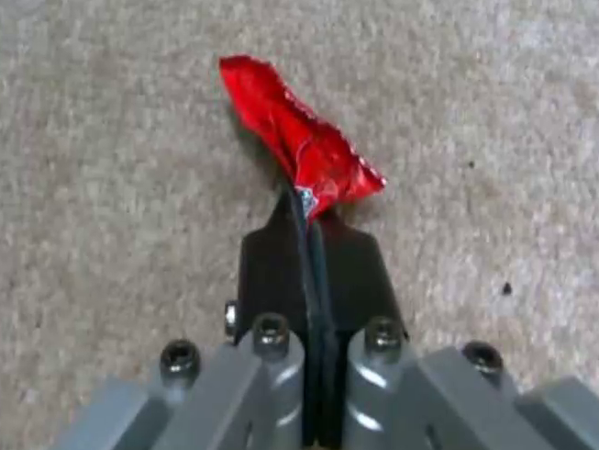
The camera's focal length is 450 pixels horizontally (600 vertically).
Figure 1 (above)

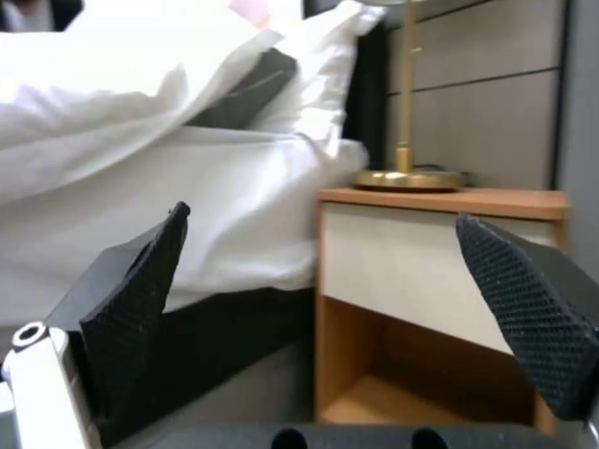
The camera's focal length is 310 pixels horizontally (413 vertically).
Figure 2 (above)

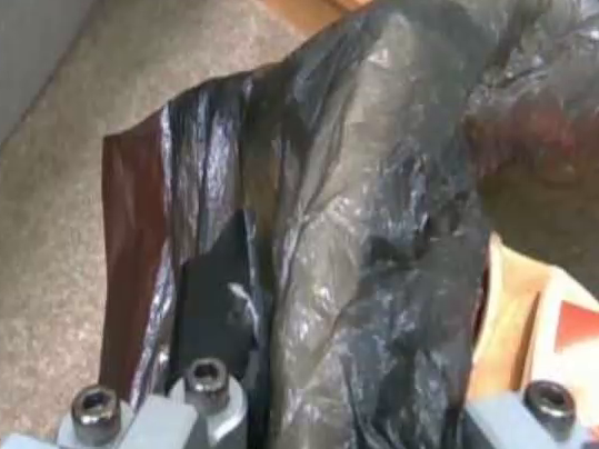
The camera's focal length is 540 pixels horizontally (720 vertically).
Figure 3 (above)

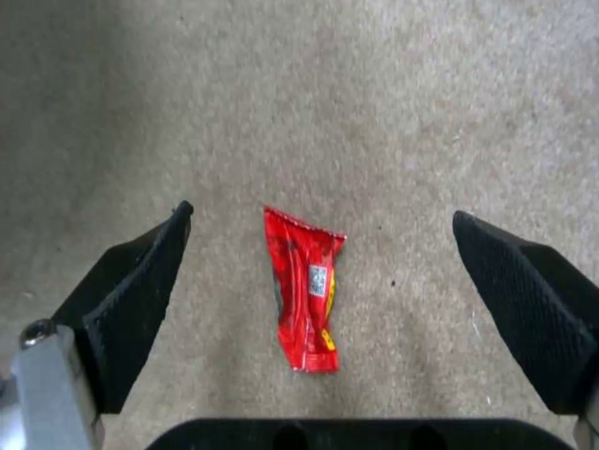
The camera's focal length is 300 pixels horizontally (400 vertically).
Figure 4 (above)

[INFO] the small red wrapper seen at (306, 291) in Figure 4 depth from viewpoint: 18.2 cm
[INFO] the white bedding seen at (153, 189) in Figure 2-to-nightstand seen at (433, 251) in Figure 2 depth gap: 7.5 cm
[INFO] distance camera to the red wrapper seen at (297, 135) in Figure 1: 12.5 cm
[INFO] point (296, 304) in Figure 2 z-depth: 69.1 cm
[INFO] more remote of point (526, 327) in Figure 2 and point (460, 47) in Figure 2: Point (460, 47) in Figure 2
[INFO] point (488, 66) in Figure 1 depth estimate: 14.7 cm
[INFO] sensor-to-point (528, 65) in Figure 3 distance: 16.1 cm
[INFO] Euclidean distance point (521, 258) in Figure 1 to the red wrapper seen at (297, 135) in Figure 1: 6.8 cm
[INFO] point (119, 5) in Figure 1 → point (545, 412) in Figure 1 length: 13.8 cm
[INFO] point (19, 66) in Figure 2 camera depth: 27.1 cm
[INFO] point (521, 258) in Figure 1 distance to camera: 12.9 cm
